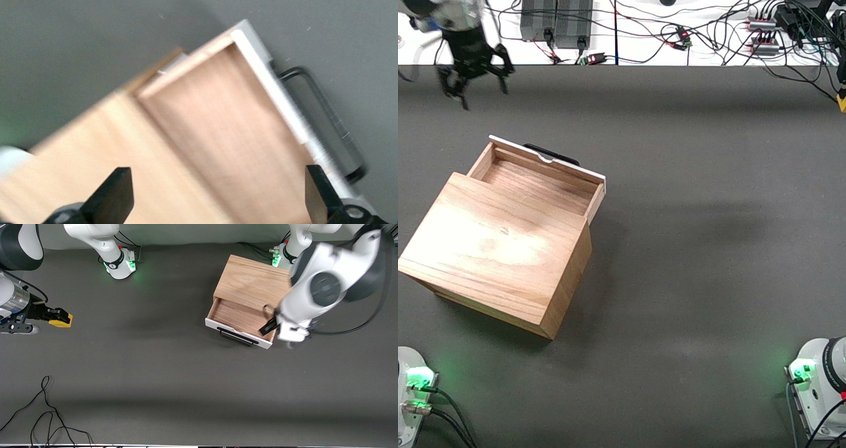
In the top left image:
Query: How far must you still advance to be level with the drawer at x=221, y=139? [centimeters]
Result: 23.4 cm
